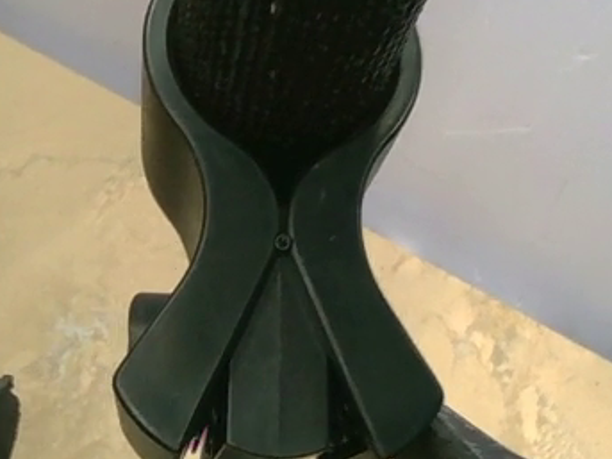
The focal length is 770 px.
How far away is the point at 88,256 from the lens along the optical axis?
1.690ft

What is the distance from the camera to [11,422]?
0.437 feet

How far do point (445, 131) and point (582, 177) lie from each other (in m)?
0.101

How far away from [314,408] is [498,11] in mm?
460

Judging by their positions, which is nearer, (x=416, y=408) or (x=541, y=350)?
(x=416, y=408)

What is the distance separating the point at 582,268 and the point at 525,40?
0.175m

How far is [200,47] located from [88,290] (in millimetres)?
397

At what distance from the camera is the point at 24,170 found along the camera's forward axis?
1.832ft

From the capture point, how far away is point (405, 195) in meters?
0.617

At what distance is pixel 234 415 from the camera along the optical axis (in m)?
0.112

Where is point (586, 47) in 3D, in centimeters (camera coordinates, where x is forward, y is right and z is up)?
(50.8, 17.6, 11.4)

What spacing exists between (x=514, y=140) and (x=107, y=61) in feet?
1.167

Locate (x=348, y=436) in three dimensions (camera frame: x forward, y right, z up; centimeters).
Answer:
(11.4, 0.6, -3.1)

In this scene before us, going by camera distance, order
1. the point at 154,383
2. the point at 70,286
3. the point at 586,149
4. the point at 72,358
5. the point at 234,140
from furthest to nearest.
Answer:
the point at 586,149 > the point at 70,286 > the point at 72,358 > the point at 234,140 > the point at 154,383

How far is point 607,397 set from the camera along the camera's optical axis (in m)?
0.545

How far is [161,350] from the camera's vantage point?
112mm

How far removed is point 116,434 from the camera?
1.390ft

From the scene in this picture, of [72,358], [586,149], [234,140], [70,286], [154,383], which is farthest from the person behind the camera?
[586,149]

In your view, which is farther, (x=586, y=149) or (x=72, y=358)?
(x=586, y=149)

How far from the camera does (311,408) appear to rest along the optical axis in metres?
0.114

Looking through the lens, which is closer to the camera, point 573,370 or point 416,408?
point 416,408

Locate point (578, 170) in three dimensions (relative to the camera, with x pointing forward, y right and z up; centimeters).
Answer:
(54.9, 18.7, 4.0)

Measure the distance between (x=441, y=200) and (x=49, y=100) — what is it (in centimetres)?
32.7
